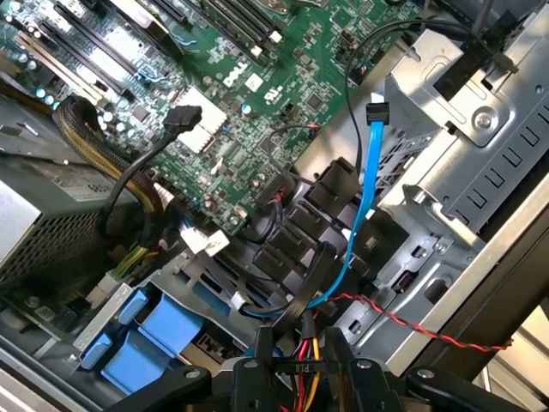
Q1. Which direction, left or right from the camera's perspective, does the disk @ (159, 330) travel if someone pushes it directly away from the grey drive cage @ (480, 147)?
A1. left

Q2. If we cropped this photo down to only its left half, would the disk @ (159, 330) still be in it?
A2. yes

